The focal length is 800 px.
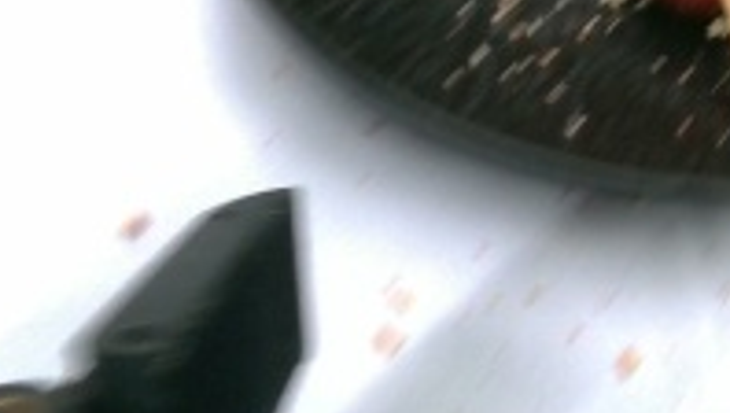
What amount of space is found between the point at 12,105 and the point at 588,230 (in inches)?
4.78

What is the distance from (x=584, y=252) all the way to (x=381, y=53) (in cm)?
5.4

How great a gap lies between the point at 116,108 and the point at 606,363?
4.41 inches

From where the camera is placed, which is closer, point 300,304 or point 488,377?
point 300,304

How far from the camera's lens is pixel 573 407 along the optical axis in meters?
0.138

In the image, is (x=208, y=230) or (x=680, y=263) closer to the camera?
(x=208, y=230)

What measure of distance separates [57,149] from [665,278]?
124mm

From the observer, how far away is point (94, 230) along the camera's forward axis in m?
0.163

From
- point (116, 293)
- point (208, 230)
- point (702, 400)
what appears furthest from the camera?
point (116, 293)

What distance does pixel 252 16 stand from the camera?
184 mm

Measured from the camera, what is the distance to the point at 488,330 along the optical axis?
14.6cm

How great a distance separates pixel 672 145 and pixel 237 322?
0.091m

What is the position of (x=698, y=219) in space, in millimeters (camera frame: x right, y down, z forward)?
(66, 3, 151)

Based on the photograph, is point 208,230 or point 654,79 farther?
point 654,79

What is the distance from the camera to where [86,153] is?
0.172 m

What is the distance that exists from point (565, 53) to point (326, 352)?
0.074 metres

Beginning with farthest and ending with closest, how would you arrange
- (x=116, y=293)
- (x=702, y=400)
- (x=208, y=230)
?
(x=116, y=293)
(x=702, y=400)
(x=208, y=230)

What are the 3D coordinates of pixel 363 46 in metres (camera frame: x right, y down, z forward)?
(0.000, -0.030, 0.152)

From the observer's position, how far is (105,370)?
0.067 metres

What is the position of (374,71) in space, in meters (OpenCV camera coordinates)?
(0.002, -0.024, 0.147)

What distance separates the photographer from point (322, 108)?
171 mm

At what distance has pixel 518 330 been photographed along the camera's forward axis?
0.145m

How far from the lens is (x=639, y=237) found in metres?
0.151
